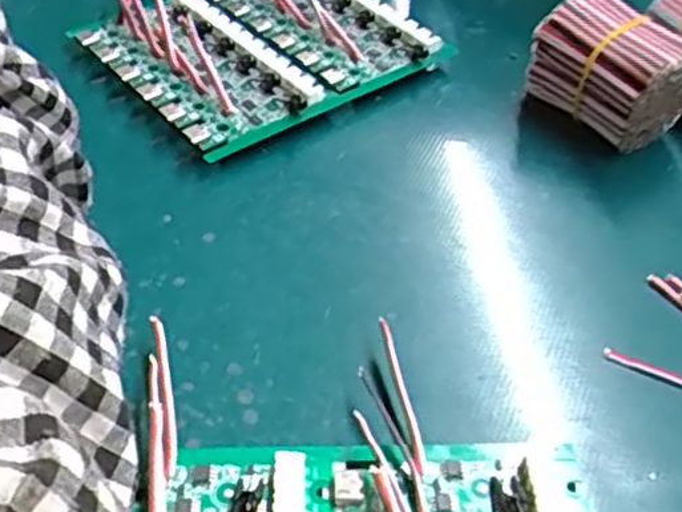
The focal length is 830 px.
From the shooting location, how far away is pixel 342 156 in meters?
0.306

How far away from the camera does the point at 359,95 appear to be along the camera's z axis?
0.325 m

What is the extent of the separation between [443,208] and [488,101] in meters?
0.071

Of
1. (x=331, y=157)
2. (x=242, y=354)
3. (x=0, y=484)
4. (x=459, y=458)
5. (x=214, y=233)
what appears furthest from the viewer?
(x=331, y=157)

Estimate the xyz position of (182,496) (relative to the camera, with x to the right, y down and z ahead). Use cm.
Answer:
(-3.9, 5.9, 20.5)

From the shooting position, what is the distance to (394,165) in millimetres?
300

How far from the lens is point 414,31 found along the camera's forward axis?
1.124 ft

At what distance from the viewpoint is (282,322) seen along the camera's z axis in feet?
0.815

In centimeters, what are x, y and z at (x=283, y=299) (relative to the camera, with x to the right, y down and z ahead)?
(-1.8, 1.3, 25.5)

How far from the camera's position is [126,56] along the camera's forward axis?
0.330 m

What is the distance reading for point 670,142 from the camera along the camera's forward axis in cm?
31.4

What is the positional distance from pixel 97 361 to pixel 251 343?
6.2 centimetres

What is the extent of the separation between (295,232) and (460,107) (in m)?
0.096

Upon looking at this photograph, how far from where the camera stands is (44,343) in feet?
0.563

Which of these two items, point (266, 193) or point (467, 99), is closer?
point (266, 193)

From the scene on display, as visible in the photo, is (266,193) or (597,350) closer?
(597,350)

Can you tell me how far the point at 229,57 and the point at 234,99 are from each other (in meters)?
0.026

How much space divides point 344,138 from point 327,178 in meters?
0.027

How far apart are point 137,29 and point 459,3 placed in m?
0.145

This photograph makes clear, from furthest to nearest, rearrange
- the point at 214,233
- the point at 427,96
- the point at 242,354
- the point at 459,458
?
1. the point at 427,96
2. the point at 214,233
3. the point at 242,354
4. the point at 459,458

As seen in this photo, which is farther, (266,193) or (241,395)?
(266,193)

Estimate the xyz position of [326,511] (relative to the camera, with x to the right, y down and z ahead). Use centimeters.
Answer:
(-0.4, 6.2, 20.3)

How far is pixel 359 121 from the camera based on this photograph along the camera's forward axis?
32.5 centimetres
